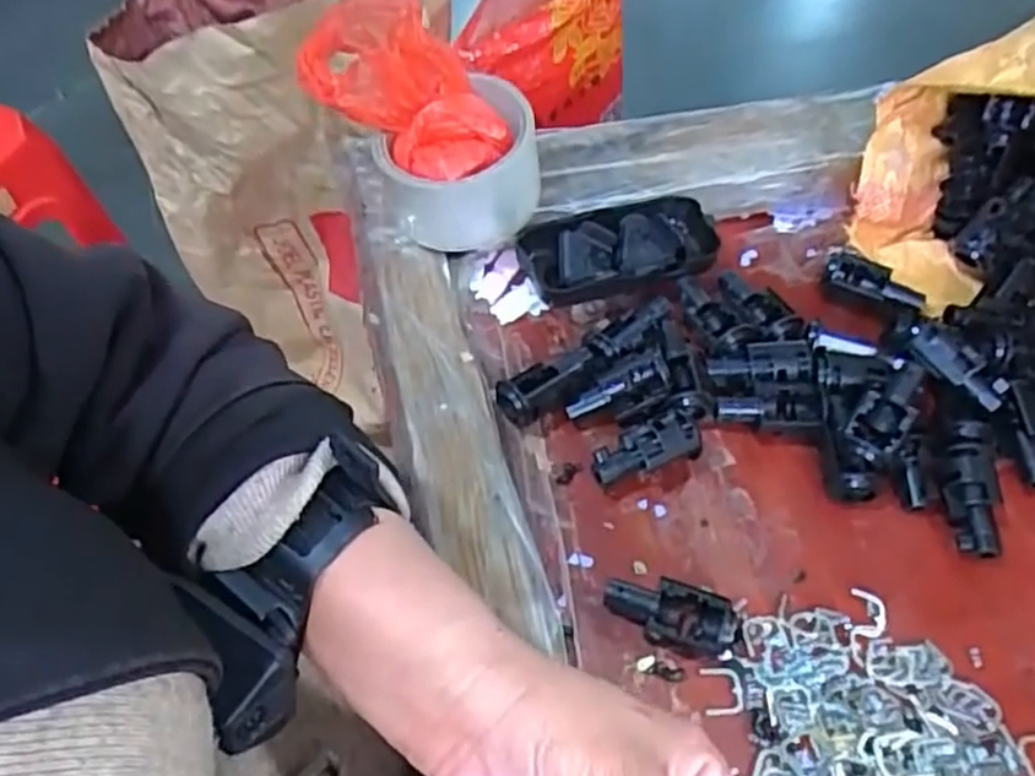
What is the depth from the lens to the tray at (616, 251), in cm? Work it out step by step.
Edges: (526, 271), (712, 225)
Physical size across the view ≈ 10.8 cm
Apparent size = √((712 − 526)² + (271 − 225)²) = 192 px
Focal length ≈ 830 px
Distance from the camera = focal length × physical size ÷ apparent size = 830 × 10.8 ÷ 192 = 46.7 cm
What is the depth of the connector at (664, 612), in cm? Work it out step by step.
Edges: (603, 593), (741, 636)
Physical size across the view ≈ 6.2 cm
Apparent size = √((741 − 603)² + (636 − 593)²) = 145 px
Distance from the camera = focal length × physical size ÷ apparent size = 830 × 6.2 ÷ 145 = 35.5 cm
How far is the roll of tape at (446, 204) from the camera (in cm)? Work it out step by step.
Edges: (469, 73), (469, 251)
Physical size across the view ≈ 9.9 cm
Apparent size = 251 − 73 = 178 px
Distance from the camera = focal length × physical size ÷ apparent size = 830 × 9.9 ÷ 178 = 46.2 cm
